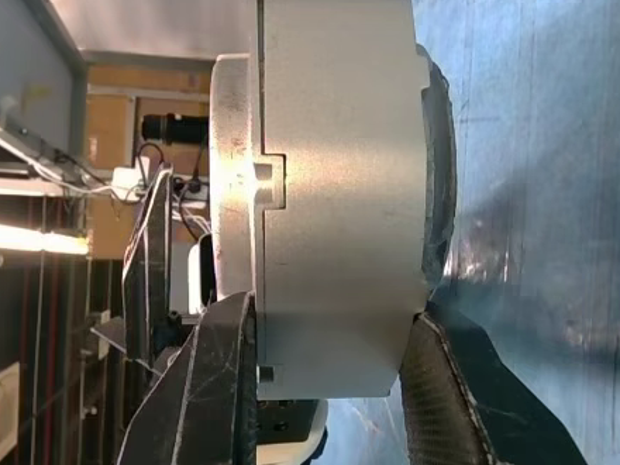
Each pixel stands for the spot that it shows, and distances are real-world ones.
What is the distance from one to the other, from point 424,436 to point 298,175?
43mm

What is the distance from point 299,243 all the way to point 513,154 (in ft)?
0.322

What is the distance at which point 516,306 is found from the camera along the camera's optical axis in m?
0.154

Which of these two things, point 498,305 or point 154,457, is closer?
point 154,457

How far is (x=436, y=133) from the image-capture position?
0.092 m

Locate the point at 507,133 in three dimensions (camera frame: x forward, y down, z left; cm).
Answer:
(16.4, -2.8, -5.6)

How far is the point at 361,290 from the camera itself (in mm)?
88

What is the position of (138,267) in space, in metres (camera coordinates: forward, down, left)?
(0.180, 0.012, 0.057)

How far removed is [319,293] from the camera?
88 millimetres

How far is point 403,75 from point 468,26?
12.1cm

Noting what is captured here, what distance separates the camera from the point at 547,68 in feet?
0.485

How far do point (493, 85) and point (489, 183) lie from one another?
1.19 inches

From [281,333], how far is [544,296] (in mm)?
80

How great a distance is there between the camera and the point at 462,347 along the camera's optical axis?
0.077m

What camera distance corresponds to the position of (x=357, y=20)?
3.63 inches

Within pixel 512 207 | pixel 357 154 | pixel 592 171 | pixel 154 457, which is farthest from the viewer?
pixel 512 207

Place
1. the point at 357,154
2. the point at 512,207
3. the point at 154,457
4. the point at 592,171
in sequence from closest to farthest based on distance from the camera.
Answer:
the point at 154,457, the point at 357,154, the point at 592,171, the point at 512,207

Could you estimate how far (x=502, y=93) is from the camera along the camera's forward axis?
0.557 feet

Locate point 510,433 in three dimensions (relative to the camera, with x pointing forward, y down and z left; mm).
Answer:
(65, 23, -23)

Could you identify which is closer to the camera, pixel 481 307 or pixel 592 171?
pixel 592 171

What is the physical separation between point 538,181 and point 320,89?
3.28 inches

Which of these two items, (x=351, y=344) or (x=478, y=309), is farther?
(x=478, y=309)

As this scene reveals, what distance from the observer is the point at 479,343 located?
0.079 metres
